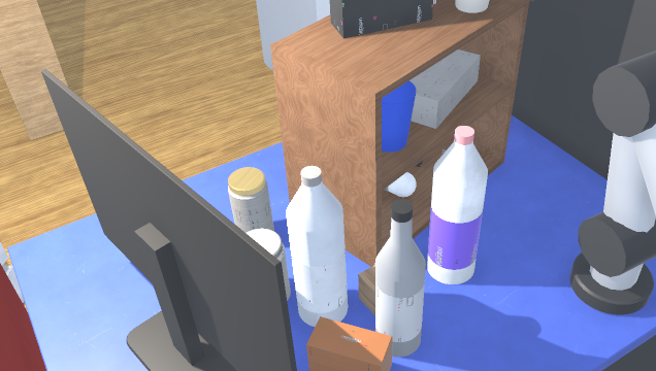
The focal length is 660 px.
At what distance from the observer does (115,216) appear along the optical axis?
1100mm

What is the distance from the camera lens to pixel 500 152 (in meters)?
1.42

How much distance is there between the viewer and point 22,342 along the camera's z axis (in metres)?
1.17

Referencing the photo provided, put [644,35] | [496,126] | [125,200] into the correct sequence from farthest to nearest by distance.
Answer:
[496,126] > [644,35] > [125,200]

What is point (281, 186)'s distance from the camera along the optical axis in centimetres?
142.9

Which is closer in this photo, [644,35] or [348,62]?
[348,62]

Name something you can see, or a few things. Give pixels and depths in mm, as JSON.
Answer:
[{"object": "box", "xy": [350, 355], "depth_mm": 999}, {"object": "jar", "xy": [250, 199], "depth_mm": 1202}, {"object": "bulb", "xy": [402, 186], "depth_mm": 1325}]

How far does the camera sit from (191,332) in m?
1.04

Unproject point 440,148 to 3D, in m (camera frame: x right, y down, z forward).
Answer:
(0.253, -0.082, 1.476)

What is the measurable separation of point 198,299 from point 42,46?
1.97 m

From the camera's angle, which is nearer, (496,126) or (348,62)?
(348,62)

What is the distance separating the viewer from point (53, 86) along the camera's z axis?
99.4 cm

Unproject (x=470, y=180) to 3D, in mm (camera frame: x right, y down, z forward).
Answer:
(226, -7, 1041)

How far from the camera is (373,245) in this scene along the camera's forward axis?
119.3 centimetres

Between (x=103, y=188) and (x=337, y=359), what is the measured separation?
457 mm

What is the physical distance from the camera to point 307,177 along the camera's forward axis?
0.96 m

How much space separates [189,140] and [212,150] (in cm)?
13.0

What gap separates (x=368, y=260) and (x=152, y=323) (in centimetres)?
40.1
